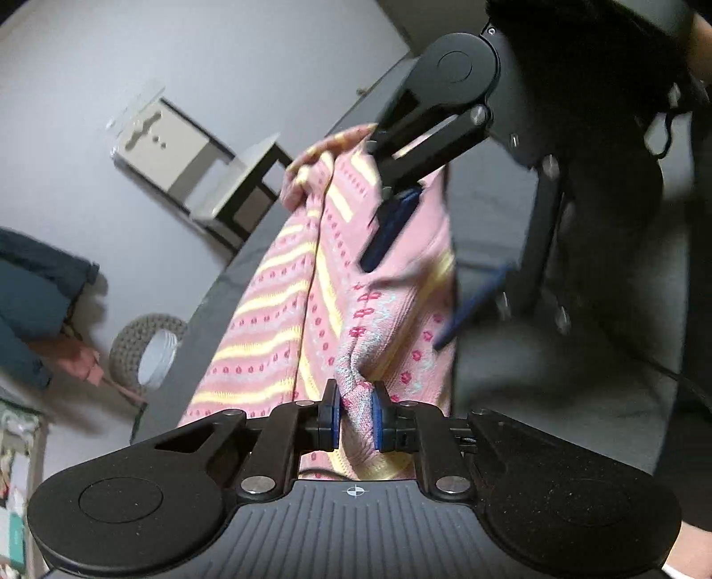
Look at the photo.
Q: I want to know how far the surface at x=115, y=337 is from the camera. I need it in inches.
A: Maybe 54.9 in.
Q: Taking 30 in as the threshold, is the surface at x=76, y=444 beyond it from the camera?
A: Yes
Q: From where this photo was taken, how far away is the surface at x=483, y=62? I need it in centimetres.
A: About 12.0 cm from the camera.
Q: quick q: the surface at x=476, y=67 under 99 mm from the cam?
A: No
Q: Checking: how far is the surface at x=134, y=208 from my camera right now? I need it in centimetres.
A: 132.4 cm from the camera.
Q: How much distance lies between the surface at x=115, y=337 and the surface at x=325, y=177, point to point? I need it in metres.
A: Just about 1.515 m.
